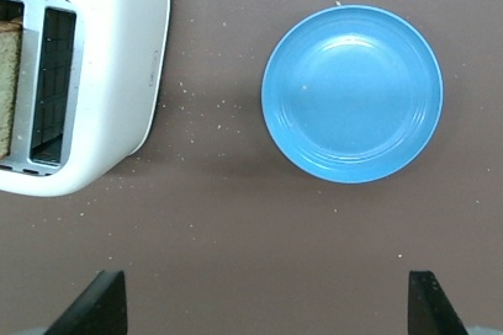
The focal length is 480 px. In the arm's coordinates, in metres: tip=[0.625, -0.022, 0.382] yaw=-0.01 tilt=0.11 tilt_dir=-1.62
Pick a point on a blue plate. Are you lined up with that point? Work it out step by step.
Blue plate: pixel (351, 95)
Spot straight below the gripper: (290, 88)
Error right in the image ≈ 0.068 m
Error up in the image ≈ -0.009 m
Image right, in the arm's axes = (cos(yaw), sin(yaw)) = (cos(-0.01), sin(-0.01)) = (1.000, -0.010)
Image up, in the arm's axes = (-sin(yaw), cos(yaw)) = (0.010, 1.000)
Move = error right × image right + error up × image up = 0.068 × (1.000, -0.010) + (-0.009) × (0.010, 1.000) = (0.068, -0.010) m
Target = tip + move = (0.625, -0.022) + (0.068, -0.010) = (0.693, -0.032) m
Distance to move = √(0.068² + (-0.010)²) = 0.069 m
Lined up (within 0.02 m)? 0.069 ≥ 0.02, so no
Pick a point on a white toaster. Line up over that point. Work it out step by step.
White toaster: pixel (111, 58)
Spot straight below the gripper: (290, 88)
Error right in the image ≈ -0.142 m
Error up in the image ≈ 0.054 m
Image right, in the arm's axes = (cos(yaw), sin(yaw)) = (cos(-0.01), sin(-0.01)) = (1.000, -0.010)
Image up, in the arm's axes = (-sin(yaw), cos(yaw)) = (0.010, 1.000)
Move = error right × image right + error up × image up = -0.142 × (1.000, -0.010) + 0.054 × (0.010, 1.000) = (-0.141, 0.055) m
Target = tip + move = (0.625, -0.022) + (-0.141, 0.055) = (0.484, 0.033) m
Distance to move = √((-0.141)² + 0.055²) = 0.151 m
Lined up to begin with (within 0.02 m)? 0.151 ≥ 0.02, so no
